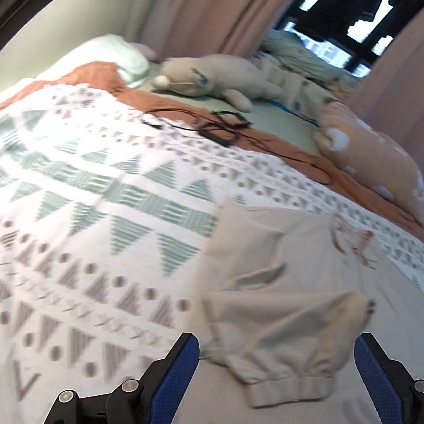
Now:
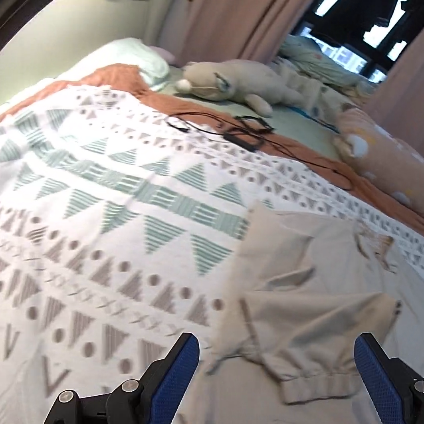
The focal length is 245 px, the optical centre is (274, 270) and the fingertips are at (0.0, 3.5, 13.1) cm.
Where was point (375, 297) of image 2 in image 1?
[346, 296]
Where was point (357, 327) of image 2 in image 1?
[329, 327]
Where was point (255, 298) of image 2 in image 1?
[219, 298]
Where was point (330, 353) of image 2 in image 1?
[299, 355]
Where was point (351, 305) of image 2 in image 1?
[320, 305]
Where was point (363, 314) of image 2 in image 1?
[334, 314]
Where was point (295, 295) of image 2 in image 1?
[262, 294]
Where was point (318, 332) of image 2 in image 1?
[285, 333]
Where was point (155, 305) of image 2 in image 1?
[120, 307]
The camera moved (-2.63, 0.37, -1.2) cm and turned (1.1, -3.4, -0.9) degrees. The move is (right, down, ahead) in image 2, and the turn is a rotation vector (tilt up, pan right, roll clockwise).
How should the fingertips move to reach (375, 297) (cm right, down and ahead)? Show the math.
In image 1: (346, 296)
Lens distortion: too large to triangulate
Depth by eye: about 30.1 cm
Right of the camera: about 13.2 cm
Down from the camera: about 3.6 cm
Offset = (right, down, depth) - fingertips = (13.2, 3.6, 30.1) - (0.0, 3.5, 13.1) = (13.2, 0.1, 17.0) cm
If I closed now, would that point be between the fingertips? no
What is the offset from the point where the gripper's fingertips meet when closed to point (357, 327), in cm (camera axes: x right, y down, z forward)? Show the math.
In image 1: (329, 327)
Lens distortion: too large to triangulate
Depth by eye: about 31.0 cm
Right of the camera: about 11.1 cm
Down from the camera: about 7.6 cm
Offset = (right, down, depth) - fingertips = (11.1, 7.6, 31.0) - (0.0, 3.5, 13.1) = (11.1, 4.1, 17.9) cm
If I closed now, would that point be between the fingertips? no
